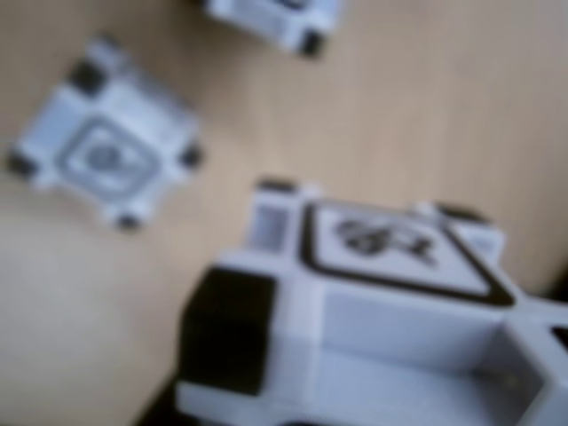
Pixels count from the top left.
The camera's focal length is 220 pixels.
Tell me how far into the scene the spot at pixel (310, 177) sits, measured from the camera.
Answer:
I'd say 17.2 centimetres.
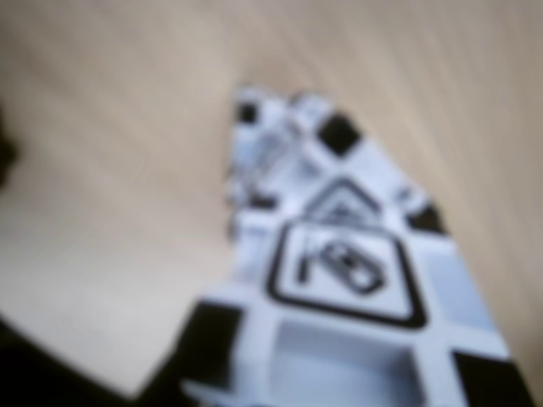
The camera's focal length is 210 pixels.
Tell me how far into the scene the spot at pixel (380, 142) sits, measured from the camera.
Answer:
I'd say 15.3 centimetres.
